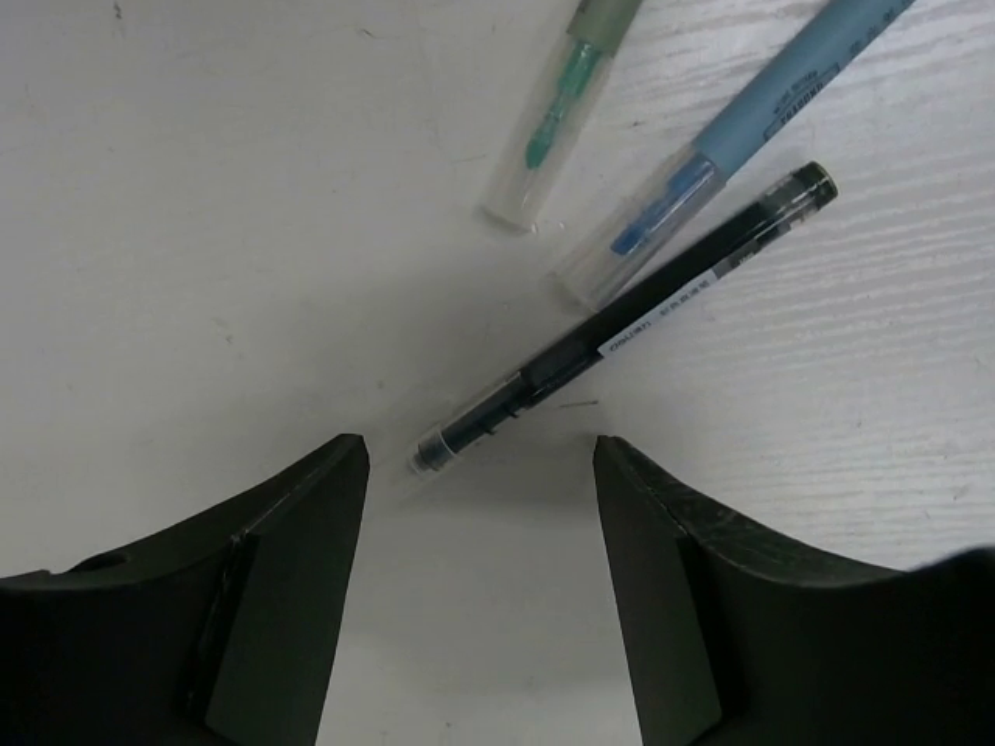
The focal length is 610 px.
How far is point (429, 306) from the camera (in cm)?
14.9
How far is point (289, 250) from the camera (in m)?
0.152
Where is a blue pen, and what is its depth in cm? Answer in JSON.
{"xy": [844, 27], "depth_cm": 11.1}
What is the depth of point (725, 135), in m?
0.122
